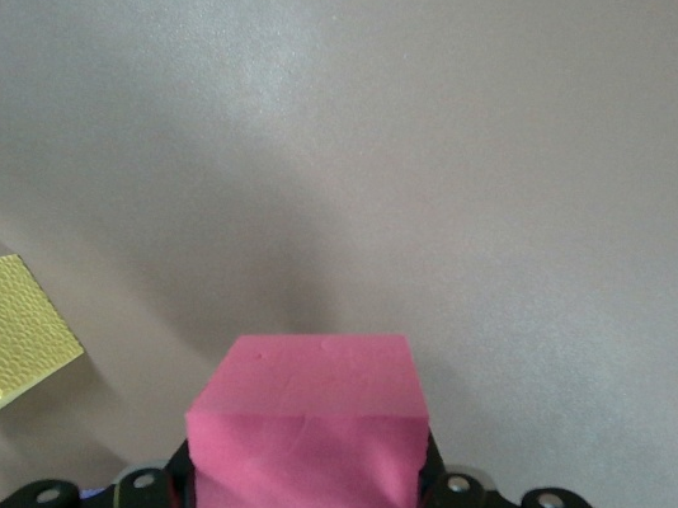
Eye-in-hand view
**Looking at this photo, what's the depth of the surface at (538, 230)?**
Around 235 mm.

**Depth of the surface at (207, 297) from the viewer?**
Approximately 244 mm.

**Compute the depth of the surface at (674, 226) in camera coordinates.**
It's 233 mm away.

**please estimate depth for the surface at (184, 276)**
The camera is 243 mm from the surface at (184, 276).

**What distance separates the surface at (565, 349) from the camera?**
Roughly 243 mm.

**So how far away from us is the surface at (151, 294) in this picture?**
Looks like 245 mm.

